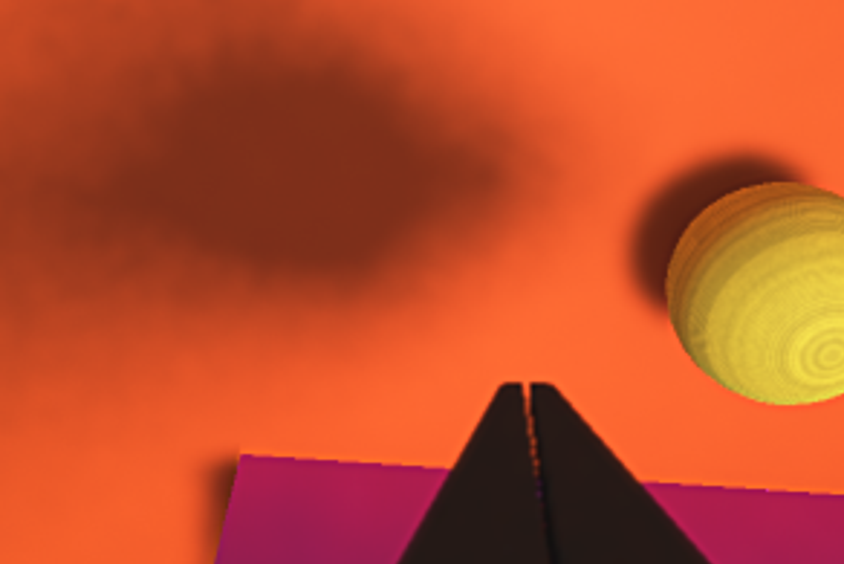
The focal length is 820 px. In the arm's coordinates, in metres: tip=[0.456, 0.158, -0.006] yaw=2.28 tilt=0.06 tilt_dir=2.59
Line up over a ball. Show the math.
Ball: pixel (787, 293)
Going straight down, the gripper lands at: (474, 173)
Gap right in the picture ≈ 0.050 m
Gap up in the picture ≈ -0.008 m
Picture right, in the arm's axes = (cos(yaw), sin(yaw)) = (cos(2.28), sin(2.28)) = (-0.651, 0.759)
Picture up, in the arm's axes = (-sin(yaw), cos(yaw)) = (-0.759, -0.651)
Move = gap right · picture right + gap up · picture up = 0.050 · (-0.651, 0.759) + (-0.008) · (-0.759, -0.651) = (-0.026, 0.043) m
Target = tip + move = (0.456, 0.158) + (-0.026, 0.043) = (0.430, 0.201) m
Length of the move = √((-0.026)² + 0.043²) = 0.050 m
Lined up to begin with (within 0.02 m)? 0.050 ≥ 0.02, so no
